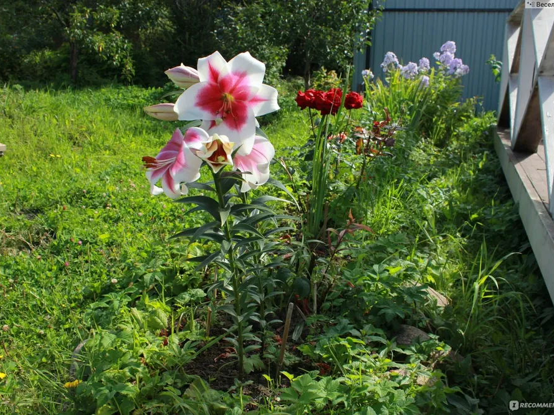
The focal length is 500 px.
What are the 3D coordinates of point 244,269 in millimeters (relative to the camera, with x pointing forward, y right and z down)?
(1684, -109, 209)

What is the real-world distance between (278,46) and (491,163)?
550 centimetres

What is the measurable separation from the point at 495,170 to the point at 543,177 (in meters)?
1.04

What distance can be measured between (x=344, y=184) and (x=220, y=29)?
6.74 meters

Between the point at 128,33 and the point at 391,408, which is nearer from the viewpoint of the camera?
the point at 391,408

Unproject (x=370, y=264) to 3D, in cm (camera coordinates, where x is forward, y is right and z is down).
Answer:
(250, 46, 28)

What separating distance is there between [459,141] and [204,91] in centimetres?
415

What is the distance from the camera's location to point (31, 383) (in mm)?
1902

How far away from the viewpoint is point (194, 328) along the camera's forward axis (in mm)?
2063

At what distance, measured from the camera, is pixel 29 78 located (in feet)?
29.3

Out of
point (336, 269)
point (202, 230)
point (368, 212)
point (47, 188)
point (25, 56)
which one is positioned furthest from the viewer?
point (25, 56)

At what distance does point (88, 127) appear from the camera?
5400 millimetres

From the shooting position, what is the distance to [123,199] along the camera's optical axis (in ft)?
11.9

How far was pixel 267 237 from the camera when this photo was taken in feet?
5.94

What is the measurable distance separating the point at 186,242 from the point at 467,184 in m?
2.30

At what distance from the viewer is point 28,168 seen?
14.2ft

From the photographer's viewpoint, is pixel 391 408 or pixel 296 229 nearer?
pixel 391 408

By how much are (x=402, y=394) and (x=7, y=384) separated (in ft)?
4.70

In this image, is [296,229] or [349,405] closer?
[349,405]

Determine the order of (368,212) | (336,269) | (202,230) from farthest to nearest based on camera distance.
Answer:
(368,212)
(336,269)
(202,230)

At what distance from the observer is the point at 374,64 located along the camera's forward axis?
32.2ft

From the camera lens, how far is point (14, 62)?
29.6 ft

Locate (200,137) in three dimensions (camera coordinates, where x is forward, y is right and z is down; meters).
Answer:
(1.23, -0.19, -0.17)
